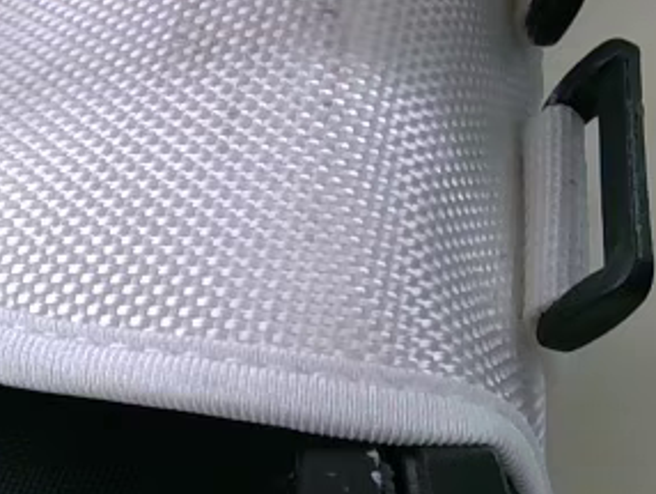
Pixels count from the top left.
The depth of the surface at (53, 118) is 10.0 centimetres.
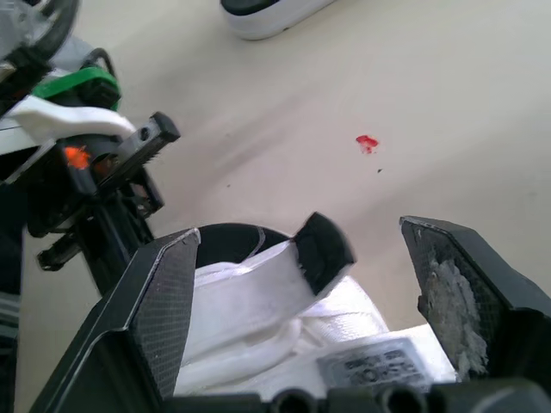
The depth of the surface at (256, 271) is 13.8 centimetres.
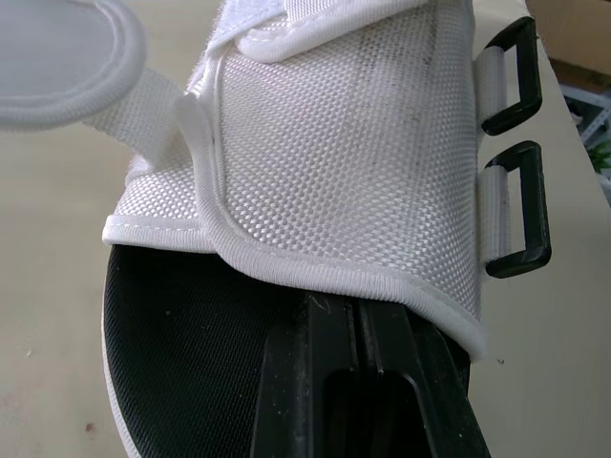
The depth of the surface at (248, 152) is 8.2 centimetres.
